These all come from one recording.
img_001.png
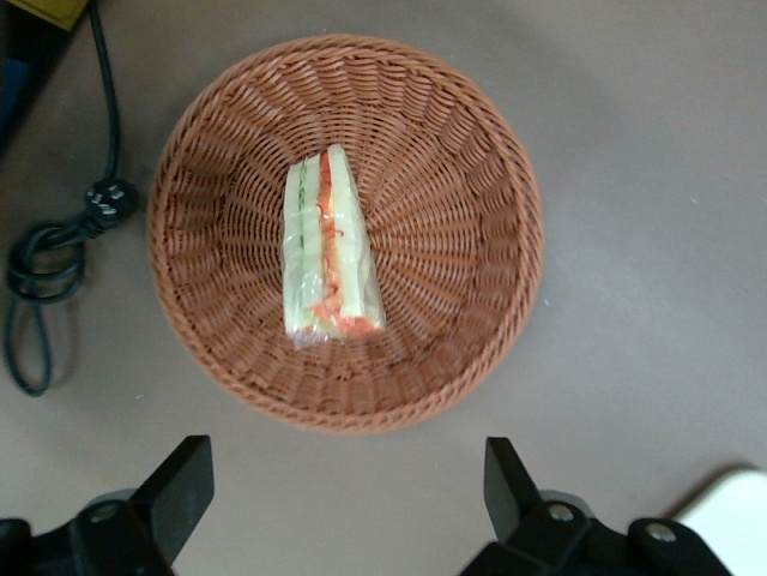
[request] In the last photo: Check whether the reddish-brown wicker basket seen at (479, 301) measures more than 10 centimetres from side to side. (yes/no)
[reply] yes
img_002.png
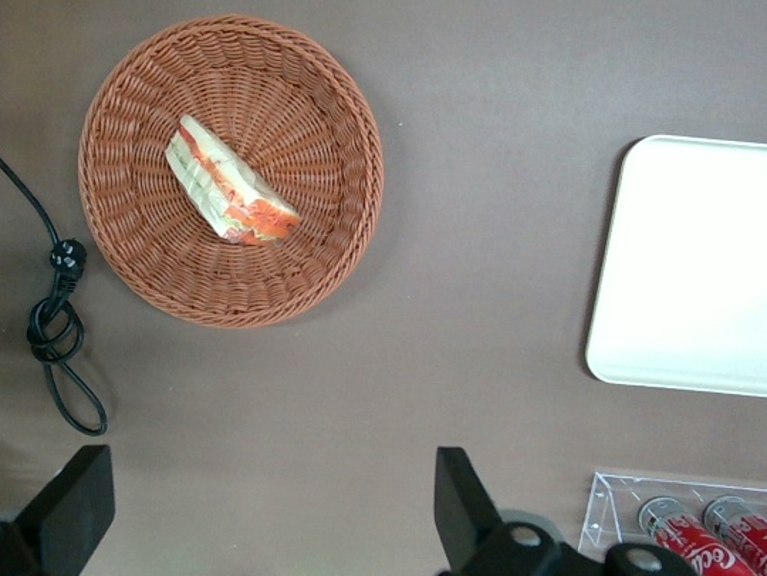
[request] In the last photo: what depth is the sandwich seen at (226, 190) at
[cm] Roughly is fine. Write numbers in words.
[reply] forty-six centimetres
